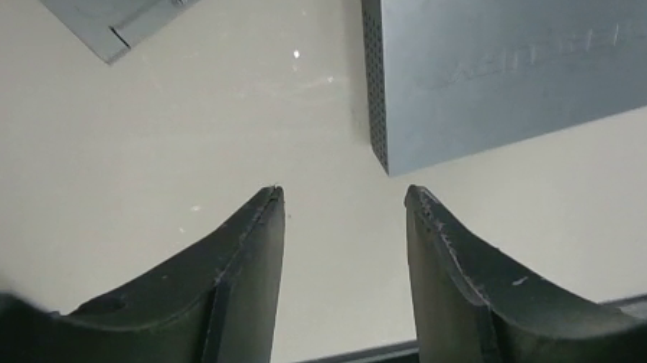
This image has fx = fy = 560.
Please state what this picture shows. The picture shows two dark gripper fingers over a pale, glossy surface, with grey objects near the upper edge of the view.
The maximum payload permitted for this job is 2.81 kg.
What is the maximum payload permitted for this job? The maximum permitted payload is 2.81 kg.
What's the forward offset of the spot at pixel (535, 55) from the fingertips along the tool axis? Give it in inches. ~4.2 inches
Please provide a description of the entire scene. Two dark gripper fingers extend from the lower corners of the view over a pale, shiny surface bearing a few small bright specks. A grey, box-like object with a perforated side lies at the upper right, and part of another grey object is visible at the upper left. A dark strip runs along the lower edge of the surface.
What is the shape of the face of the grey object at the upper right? Flat and apparently rectangular
